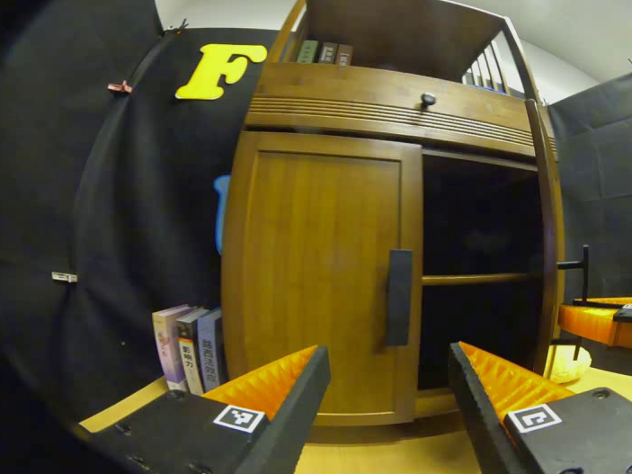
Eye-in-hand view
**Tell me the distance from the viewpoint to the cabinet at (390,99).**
40.5 cm

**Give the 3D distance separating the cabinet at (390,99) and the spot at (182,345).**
63.5 cm

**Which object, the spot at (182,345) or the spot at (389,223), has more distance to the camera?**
the spot at (182,345)

